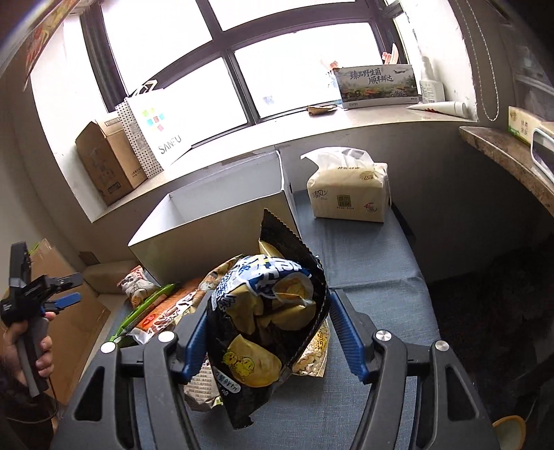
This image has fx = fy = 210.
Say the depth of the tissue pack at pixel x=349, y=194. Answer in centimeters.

32.6

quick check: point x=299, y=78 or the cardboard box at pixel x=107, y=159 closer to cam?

cardboard box at pixel x=107, y=159

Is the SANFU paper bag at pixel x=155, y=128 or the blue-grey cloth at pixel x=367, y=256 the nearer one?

blue-grey cloth

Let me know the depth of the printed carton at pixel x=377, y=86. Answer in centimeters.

52.3

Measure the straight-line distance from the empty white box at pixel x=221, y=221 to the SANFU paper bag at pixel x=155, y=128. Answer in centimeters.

83.3

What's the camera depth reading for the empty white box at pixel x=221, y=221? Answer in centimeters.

29.0

